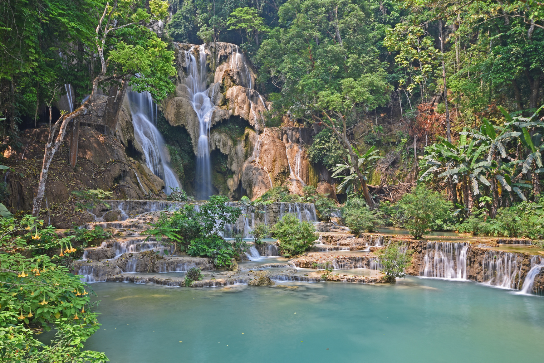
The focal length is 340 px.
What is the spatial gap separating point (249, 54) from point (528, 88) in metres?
20.7

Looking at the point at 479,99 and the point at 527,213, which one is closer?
the point at 527,213

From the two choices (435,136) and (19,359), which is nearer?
(19,359)

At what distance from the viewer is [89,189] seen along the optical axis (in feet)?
44.9

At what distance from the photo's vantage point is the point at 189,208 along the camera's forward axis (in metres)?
11.6

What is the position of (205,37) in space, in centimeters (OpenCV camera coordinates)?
(-572, -1240, 2953)

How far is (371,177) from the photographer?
24.2 meters

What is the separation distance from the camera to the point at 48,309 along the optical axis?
13.2ft

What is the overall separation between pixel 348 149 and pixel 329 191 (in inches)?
166

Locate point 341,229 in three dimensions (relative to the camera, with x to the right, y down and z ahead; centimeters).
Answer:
(353, 244, 1762)

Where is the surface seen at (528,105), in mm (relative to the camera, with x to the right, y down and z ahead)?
(12839, -3800, 17096)

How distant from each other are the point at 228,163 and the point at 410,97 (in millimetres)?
14807

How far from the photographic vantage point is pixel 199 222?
11.5 meters

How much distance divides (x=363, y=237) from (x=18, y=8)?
1354cm

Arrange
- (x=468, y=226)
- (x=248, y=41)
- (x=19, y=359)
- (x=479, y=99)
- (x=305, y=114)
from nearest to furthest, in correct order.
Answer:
1. (x=19, y=359)
2. (x=468, y=226)
3. (x=479, y=99)
4. (x=305, y=114)
5. (x=248, y=41)

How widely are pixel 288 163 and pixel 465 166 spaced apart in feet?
41.1

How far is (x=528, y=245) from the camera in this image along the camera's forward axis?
1037cm

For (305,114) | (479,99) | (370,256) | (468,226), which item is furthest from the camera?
(305,114)

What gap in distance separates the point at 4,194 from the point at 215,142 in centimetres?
1520

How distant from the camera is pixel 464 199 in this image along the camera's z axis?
15.9 m

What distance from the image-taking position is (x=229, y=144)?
994 inches

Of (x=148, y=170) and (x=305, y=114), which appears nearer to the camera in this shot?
(x=148, y=170)

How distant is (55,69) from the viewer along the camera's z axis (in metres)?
13.3
